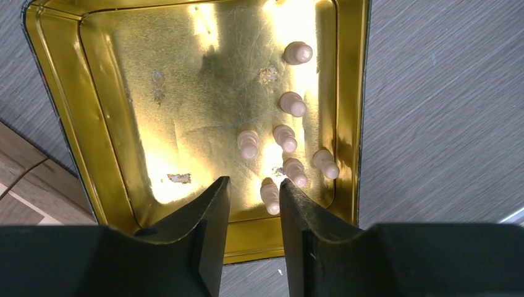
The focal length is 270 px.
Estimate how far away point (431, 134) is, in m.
0.220
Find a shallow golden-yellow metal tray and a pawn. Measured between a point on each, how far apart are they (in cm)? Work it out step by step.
Shallow golden-yellow metal tray: pixel (170, 75), depth ≈ 18.4 cm
Pawn: pixel (324, 163), depth ≈ 19.9 cm
Gap in the image plane ≈ 12.6 cm
Depth gap = 19.9 - 18.4 = 1.5 cm
Total distance = sqrt(gap in the image plane^2 + depth gap^2) = sqrt(12.6^2 + 1.5^2) = 12.7 cm
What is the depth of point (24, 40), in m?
0.173
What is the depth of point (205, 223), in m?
0.081
